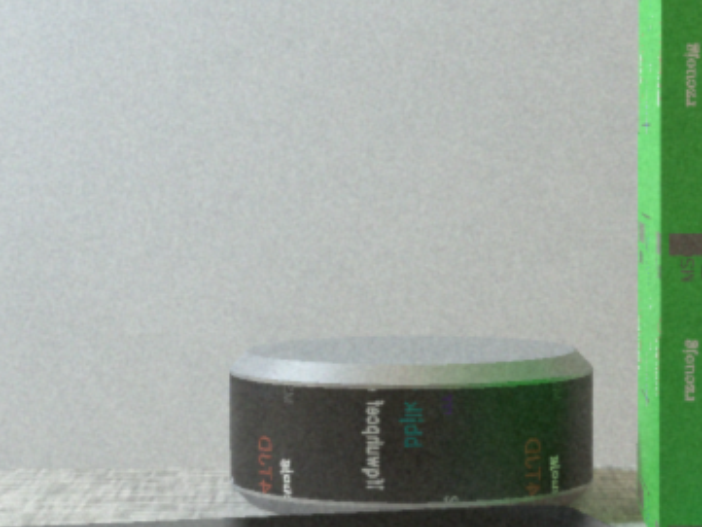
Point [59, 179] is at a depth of 90 centimeters.
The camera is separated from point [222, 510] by 56 centimeters.
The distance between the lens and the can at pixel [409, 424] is 54 centimeters.
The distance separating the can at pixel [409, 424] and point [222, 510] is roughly 5 centimeters.
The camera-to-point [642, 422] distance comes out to 54 centimeters.
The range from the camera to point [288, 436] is 55 centimeters.
